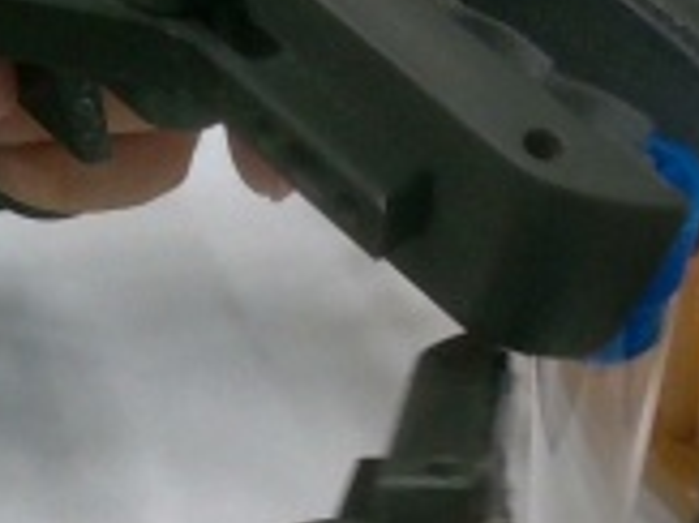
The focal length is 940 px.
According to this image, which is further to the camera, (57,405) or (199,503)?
(57,405)

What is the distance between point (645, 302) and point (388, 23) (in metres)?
0.03

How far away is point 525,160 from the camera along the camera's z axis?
7.1 centimetres

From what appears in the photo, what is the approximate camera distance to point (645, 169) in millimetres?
72

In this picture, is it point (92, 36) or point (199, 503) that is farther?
point (199, 503)

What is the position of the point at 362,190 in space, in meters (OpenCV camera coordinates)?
(0.001, -0.006, 0.078)

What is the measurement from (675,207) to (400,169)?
23mm

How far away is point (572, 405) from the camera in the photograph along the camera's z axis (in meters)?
0.10

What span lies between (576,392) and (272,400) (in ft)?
0.65

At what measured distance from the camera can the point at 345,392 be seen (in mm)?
283

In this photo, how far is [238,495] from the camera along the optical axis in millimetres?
263

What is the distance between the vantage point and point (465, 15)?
0.08 m

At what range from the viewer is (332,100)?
83 millimetres

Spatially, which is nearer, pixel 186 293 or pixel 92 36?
pixel 92 36

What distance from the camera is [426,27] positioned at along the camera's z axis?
77 millimetres

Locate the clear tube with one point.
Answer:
[585, 490]

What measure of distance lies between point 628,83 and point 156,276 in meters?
0.27

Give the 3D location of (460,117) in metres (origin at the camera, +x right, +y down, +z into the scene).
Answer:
(0.009, -0.011, 0.073)
